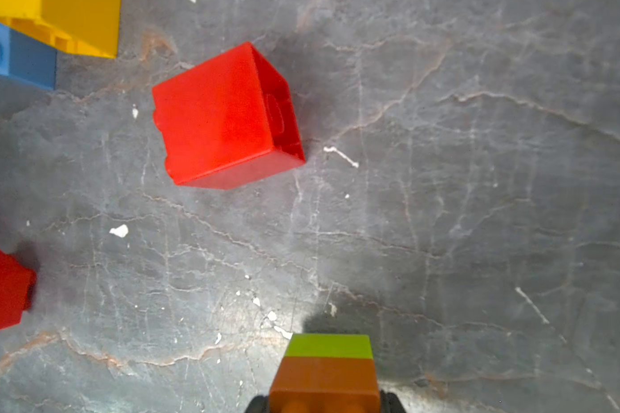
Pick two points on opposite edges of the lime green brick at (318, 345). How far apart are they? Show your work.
Physical span ≈ 3.0 cm
Endpoints: (288, 345), (371, 347)
Span in pixels = √((371 − 288)² + (347 − 345)²) = 83 px
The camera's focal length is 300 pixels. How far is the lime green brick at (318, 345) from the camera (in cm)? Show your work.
Distance = focal length × physical span / span in pixels = 300 × 3.0 / 83 = 10.8 cm
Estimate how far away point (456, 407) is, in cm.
11.5
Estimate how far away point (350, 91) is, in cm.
11.4
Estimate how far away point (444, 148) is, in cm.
10.7
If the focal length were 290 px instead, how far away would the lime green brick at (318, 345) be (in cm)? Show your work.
Distance = focal length × physical span / span in pixels = 290 × 3.0 / 83 = 10.5 cm
